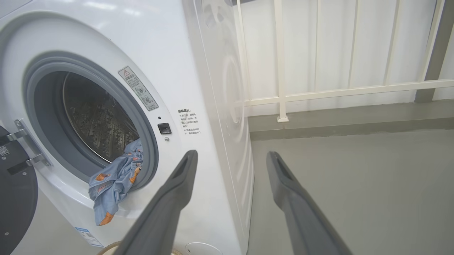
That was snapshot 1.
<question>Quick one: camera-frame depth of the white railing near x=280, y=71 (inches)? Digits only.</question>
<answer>42.8</answer>
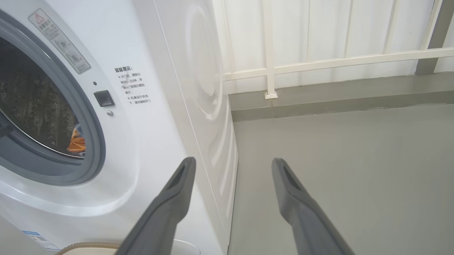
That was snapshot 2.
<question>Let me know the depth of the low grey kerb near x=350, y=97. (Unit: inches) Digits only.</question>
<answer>39.6</answer>
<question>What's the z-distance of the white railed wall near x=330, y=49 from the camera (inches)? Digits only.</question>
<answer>42.0</answer>
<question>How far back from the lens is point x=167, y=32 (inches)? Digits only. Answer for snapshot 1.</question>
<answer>9.2</answer>
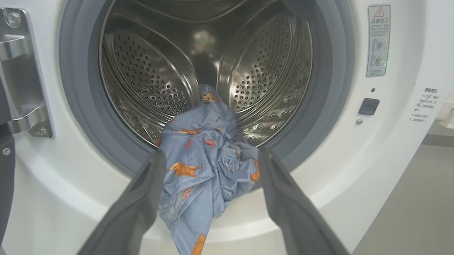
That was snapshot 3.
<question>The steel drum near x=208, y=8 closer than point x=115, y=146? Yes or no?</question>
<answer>no</answer>
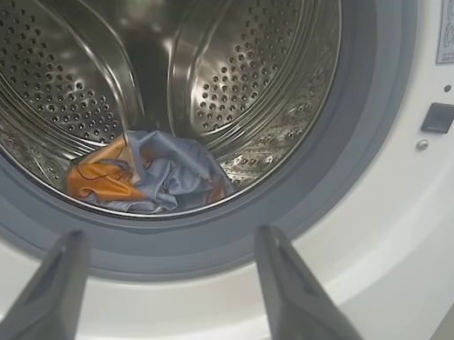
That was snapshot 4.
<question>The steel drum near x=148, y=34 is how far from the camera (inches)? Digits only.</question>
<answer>23.3</answer>
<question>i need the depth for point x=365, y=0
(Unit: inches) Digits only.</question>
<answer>11.2</answer>
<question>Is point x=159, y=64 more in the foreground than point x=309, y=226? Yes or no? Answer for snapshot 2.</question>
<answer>no</answer>
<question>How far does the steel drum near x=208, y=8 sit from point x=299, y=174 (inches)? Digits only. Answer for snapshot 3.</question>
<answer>16.8</answer>
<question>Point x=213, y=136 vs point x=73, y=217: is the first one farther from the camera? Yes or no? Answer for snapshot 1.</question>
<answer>no</answer>
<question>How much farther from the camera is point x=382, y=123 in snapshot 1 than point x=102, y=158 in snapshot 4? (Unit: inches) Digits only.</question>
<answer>21.4</answer>
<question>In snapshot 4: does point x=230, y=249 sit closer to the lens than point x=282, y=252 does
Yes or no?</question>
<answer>no</answer>
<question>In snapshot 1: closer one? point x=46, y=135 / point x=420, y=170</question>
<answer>point x=46, y=135</answer>
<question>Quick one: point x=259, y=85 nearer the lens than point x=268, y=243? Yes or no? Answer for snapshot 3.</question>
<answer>no</answer>
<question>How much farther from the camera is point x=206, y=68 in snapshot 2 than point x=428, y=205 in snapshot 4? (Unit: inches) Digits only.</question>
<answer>3.3</answer>
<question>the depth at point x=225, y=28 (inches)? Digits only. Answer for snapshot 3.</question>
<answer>23.1</answer>
